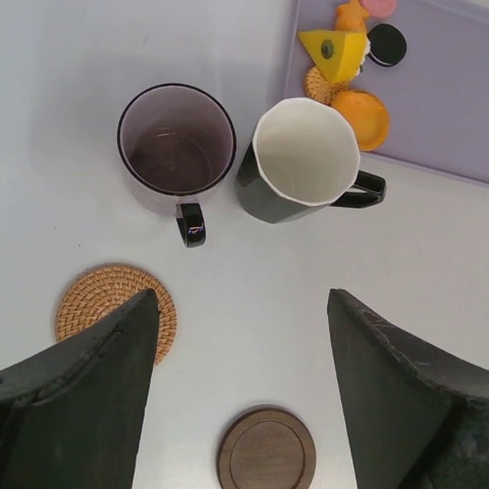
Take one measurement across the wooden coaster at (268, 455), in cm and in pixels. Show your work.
Actual size ≈ 8.7 cm
Edge pixels: (220, 448), (315, 448)
Size in pixels = 315 - 220 = 95 px
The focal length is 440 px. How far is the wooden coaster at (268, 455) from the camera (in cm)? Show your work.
Distance = focal length · actual size / size in pixels = 440 · 8.7 / 95 = 40.3 cm
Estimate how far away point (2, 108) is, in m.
0.39
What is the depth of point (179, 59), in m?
0.43
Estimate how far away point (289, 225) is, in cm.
43.0
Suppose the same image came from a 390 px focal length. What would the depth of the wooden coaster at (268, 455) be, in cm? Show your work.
Distance = focal length · actual size / size in pixels = 390 · 8.7 / 95 = 35.7 cm
